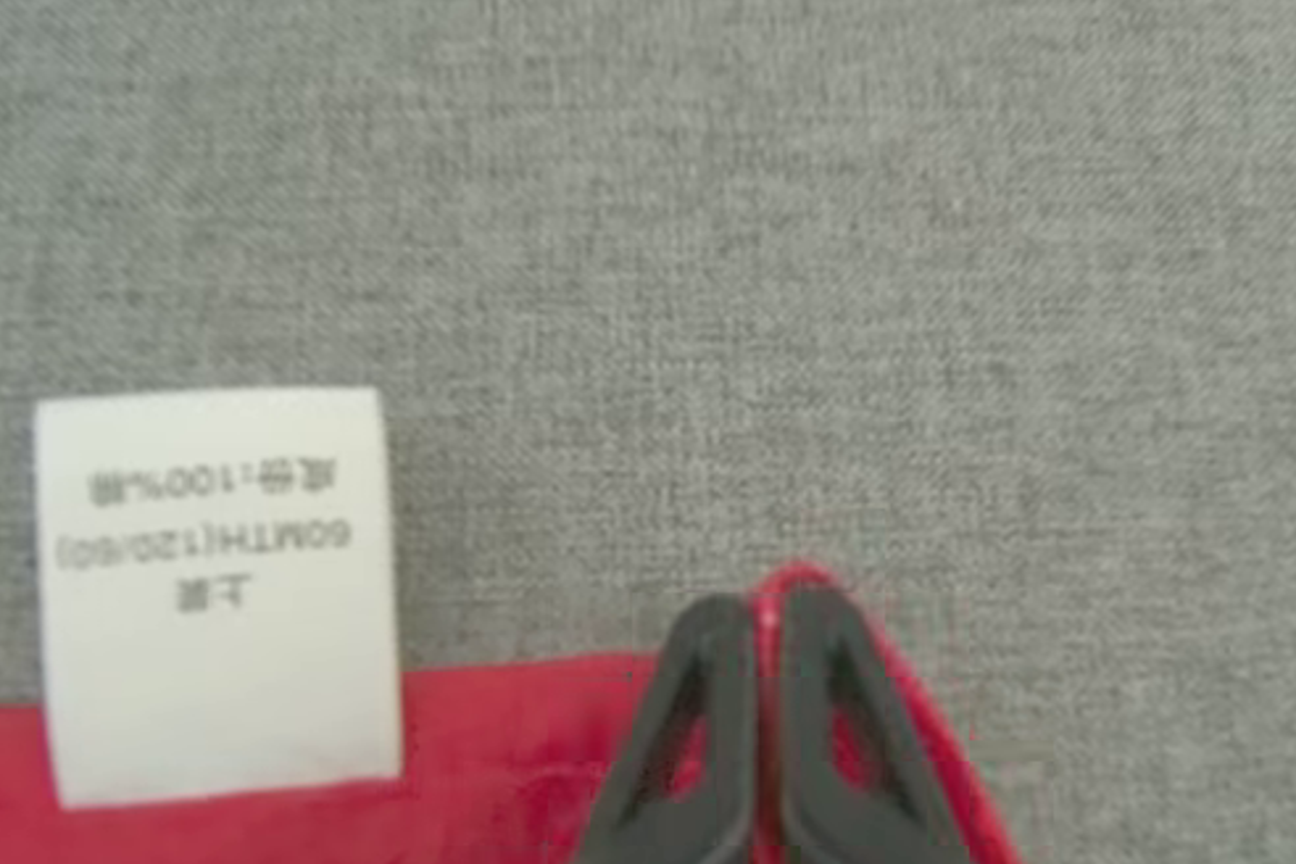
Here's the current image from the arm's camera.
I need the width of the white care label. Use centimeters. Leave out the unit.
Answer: 2.6
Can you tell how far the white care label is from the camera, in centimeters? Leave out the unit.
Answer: 10.0
